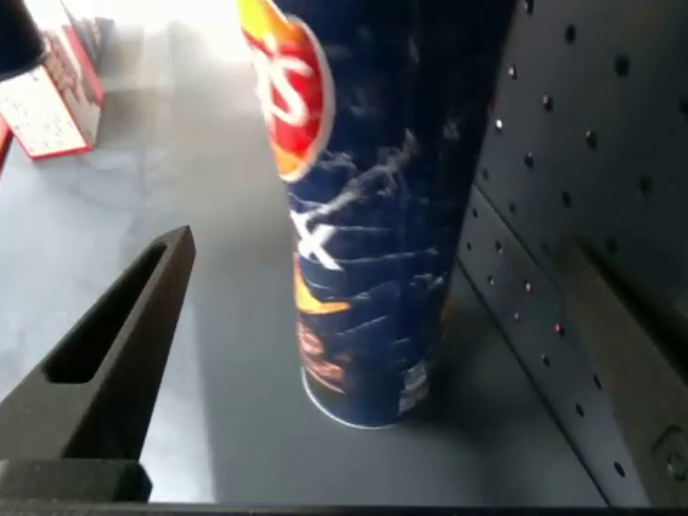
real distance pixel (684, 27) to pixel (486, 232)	5.2 in
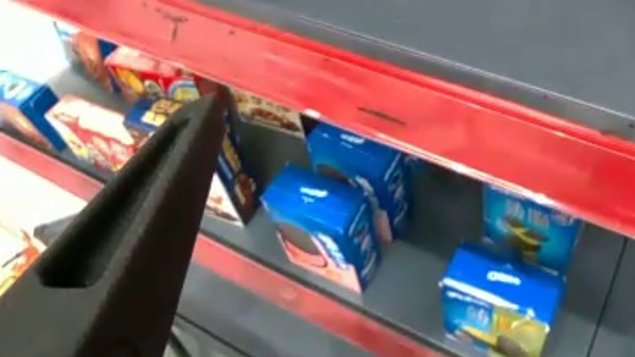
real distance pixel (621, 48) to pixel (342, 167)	14.4 in
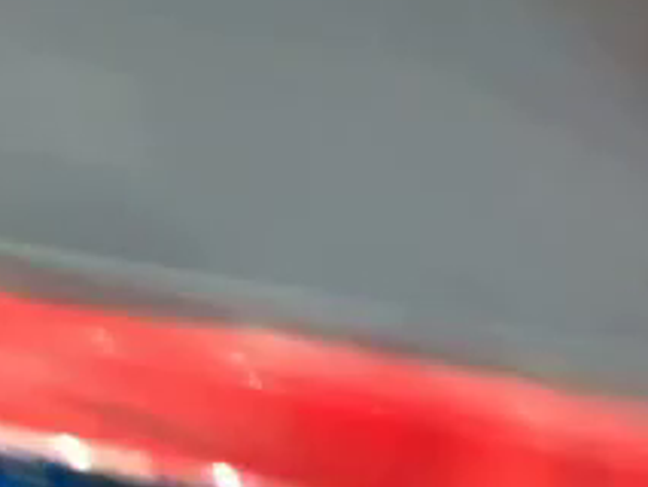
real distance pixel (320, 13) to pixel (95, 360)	4.5 in
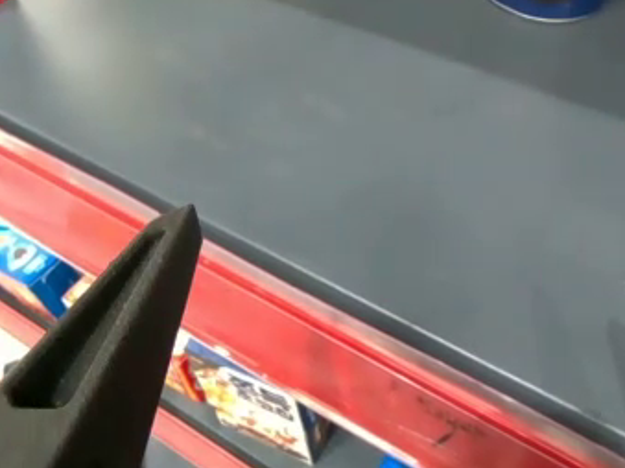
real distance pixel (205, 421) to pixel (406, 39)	17.8 in
